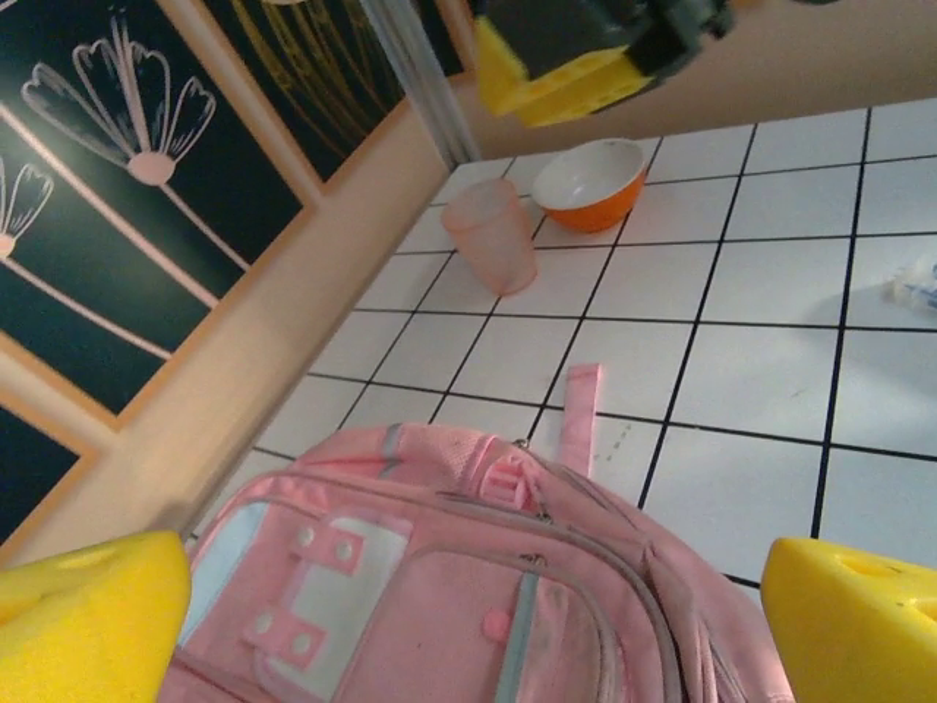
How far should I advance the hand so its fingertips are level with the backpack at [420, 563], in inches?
7.6 in
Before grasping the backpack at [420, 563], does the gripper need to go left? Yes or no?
Yes
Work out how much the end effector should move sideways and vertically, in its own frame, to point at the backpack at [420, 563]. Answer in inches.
Left by 1.2 in; down by 8.0 in
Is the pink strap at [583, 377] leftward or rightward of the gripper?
Right
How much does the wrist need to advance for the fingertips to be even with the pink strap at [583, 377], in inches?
13.8 in
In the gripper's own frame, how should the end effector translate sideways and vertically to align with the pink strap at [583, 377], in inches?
Right by 3.7 in; down by 6.1 in
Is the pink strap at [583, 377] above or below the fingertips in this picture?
Above
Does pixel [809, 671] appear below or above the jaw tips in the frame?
Below
